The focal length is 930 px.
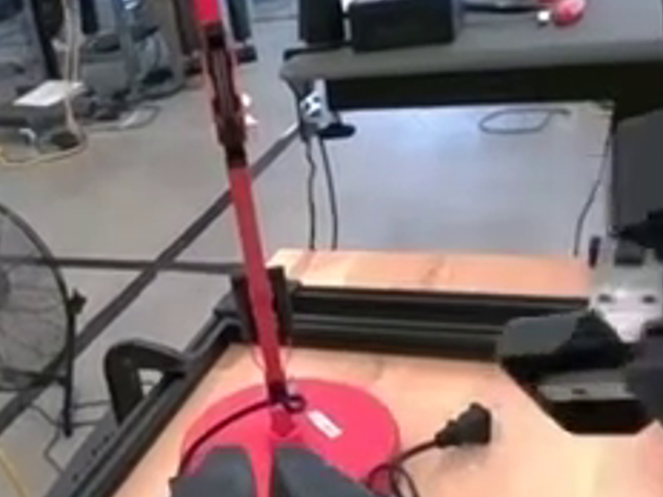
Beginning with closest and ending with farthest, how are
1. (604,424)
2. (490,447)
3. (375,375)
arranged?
1. (604,424)
2. (490,447)
3. (375,375)

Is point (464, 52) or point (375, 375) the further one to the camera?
point (464, 52)

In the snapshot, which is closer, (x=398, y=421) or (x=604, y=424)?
(x=604, y=424)

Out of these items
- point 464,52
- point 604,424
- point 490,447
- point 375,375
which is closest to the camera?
point 604,424

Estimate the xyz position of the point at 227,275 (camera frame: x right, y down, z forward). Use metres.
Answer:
(-0.343, 0.089, 2.979)

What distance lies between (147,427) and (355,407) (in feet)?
0.501

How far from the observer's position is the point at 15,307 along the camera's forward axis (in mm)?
2258

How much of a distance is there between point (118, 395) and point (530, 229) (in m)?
2.343

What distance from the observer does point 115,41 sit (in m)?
5.332

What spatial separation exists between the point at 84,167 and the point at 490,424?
12.508 ft

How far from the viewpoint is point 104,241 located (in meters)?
3.378

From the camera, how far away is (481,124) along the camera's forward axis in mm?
3872

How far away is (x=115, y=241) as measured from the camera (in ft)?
11.027

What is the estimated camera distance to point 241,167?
0.433 m

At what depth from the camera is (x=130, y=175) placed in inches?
156.94

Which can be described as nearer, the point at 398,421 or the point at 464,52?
the point at 398,421

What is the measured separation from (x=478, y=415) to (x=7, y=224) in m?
1.843

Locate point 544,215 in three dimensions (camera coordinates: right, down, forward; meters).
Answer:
(0.639, -0.095, 3.034)

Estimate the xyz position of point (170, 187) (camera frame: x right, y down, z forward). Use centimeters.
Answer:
(-67.4, -25.3, 380.2)

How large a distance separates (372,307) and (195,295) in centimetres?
213.5

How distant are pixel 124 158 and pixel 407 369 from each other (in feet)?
12.171

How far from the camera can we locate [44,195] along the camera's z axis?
3.901m

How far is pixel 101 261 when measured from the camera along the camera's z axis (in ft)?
10.522
